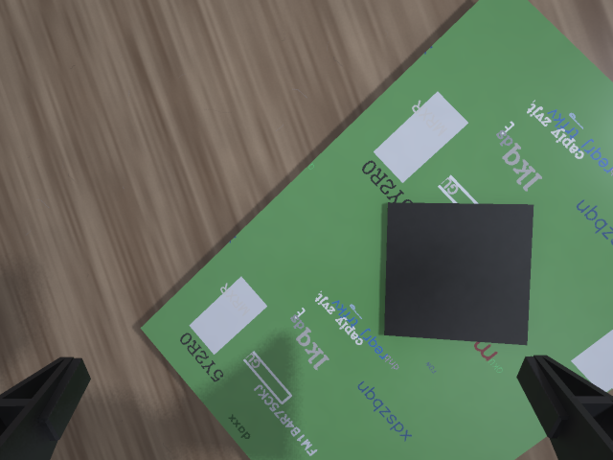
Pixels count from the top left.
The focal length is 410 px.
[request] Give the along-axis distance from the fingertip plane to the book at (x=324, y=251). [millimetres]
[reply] about 88mm
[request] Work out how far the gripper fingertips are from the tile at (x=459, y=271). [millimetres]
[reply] about 102mm
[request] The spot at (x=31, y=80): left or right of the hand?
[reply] left
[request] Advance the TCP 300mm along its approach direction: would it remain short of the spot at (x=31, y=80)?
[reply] no
